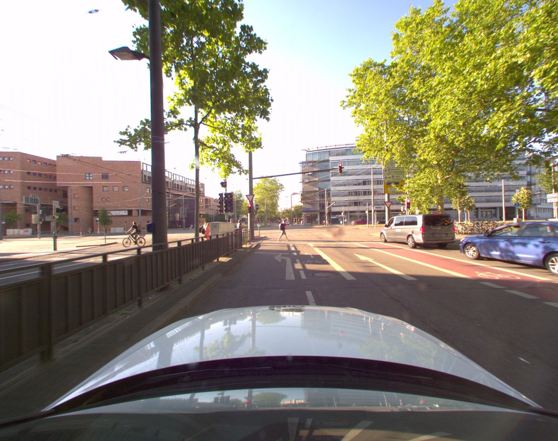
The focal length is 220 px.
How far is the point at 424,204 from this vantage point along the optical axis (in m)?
19.7

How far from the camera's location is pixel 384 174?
22.1 m

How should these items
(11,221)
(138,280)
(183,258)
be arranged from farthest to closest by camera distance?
1. (11,221)
2. (183,258)
3. (138,280)

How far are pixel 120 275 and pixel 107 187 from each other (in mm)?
76332

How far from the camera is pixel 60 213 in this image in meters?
57.5

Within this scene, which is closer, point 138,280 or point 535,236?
point 138,280

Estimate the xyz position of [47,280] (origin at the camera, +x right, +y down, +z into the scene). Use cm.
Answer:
(-237, 61, 234)

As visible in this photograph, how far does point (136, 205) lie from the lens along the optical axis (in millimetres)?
64743

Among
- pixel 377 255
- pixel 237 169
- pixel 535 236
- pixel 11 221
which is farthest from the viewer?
pixel 11 221

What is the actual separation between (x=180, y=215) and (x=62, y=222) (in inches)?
1081

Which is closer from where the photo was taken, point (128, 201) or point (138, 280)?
point (138, 280)

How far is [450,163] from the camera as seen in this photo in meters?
19.3

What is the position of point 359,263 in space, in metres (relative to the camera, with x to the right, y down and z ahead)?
(2.87, 1.51, 7.81)

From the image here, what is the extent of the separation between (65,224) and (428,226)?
7662 cm

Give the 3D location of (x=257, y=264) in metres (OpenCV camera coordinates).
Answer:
(-0.77, 1.55, 7.94)

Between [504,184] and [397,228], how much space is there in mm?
85798

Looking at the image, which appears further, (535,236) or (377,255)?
(377,255)

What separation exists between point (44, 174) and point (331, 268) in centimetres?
8900

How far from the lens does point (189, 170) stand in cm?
1065

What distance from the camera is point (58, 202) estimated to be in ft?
219

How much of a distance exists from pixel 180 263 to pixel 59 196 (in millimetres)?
88313

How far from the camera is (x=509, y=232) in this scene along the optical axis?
7307 mm

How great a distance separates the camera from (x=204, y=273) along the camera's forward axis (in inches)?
242
